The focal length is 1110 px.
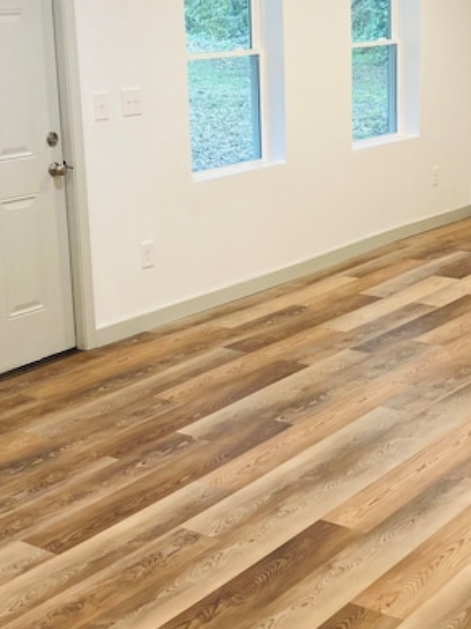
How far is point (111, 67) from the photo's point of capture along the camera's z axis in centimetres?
533

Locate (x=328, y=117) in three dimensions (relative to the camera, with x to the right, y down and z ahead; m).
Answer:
(0.58, -1.21, 6.79)

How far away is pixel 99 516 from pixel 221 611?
2.51 feet

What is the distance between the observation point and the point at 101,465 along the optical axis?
4.13 m

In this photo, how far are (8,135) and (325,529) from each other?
2.45 meters

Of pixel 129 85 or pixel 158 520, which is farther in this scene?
pixel 129 85

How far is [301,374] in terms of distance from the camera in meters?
4.99

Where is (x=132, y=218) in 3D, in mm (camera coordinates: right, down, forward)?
(-511, -479, 5569)

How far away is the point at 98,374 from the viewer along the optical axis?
201 inches

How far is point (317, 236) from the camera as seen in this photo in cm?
687

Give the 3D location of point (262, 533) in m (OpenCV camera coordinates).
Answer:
(0.09, 0.69, 3.53)

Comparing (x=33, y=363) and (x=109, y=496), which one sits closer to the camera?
(x=109, y=496)

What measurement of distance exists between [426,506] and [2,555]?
4.45 ft

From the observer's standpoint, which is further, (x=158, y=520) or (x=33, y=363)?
(x=33, y=363)

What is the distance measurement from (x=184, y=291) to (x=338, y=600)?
3.03 metres

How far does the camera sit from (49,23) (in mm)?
5084

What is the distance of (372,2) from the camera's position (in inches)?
289

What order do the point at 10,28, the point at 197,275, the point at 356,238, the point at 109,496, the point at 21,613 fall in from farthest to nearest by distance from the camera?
the point at 356,238 > the point at 197,275 > the point at 10,28 > the point at 109,496 > the point at 21,613

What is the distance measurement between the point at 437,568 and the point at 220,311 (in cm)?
297

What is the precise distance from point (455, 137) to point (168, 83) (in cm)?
316

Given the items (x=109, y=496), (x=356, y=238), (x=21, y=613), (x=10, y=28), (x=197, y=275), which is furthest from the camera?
(x=356, y=238)

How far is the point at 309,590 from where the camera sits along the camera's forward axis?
125 inches

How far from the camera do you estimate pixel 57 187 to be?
17.3 feet
